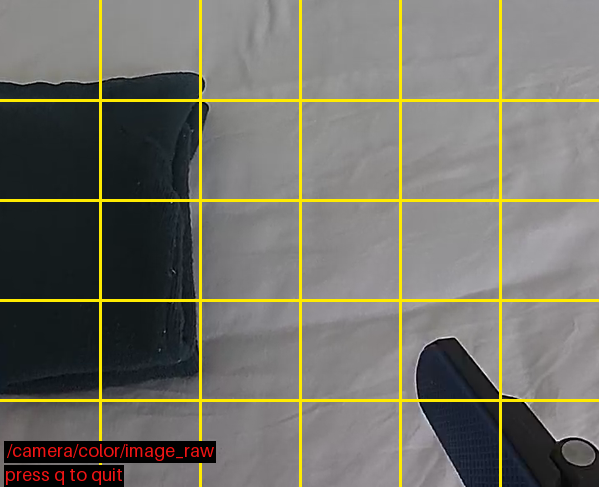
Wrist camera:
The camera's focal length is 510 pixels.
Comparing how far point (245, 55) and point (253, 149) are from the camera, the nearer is point (253, 149).
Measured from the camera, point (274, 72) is 440 millimetres away.
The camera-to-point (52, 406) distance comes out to 249 millimetres.
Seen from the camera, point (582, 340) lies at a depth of 259 millimetres.
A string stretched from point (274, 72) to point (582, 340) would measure 330 millimetres.
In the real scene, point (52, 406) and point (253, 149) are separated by 227 millimetres, point to point.
